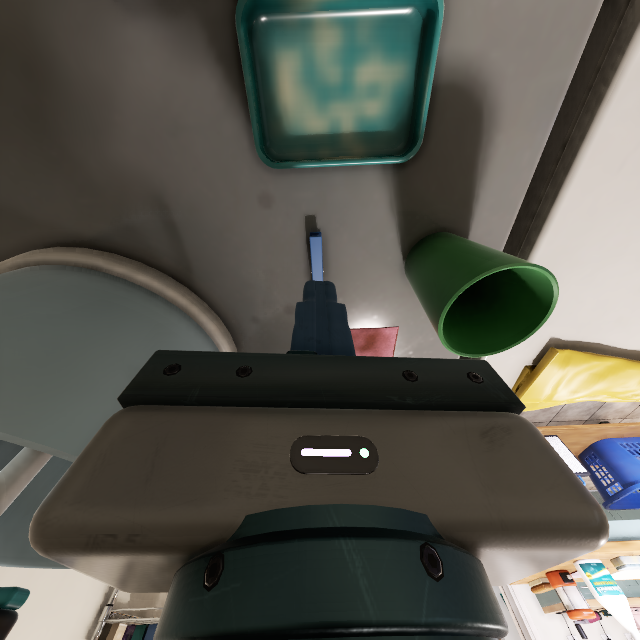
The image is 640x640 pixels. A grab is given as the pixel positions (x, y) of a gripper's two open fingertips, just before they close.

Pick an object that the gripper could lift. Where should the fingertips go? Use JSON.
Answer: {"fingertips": [[425, 331], [527, 247]]}

